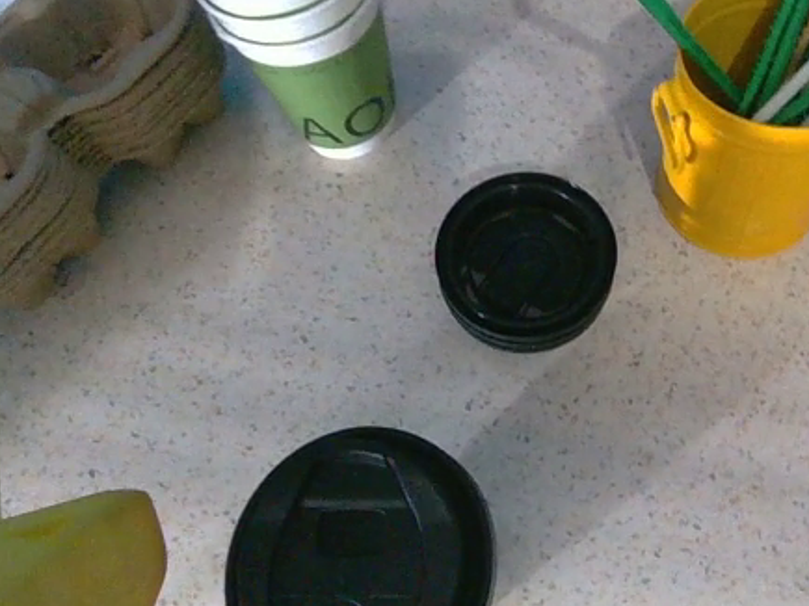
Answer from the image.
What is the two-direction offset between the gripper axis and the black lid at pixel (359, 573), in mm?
left: 47 mm; down: 113 mm
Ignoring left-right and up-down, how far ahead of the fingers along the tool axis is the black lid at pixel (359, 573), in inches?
3.5 in
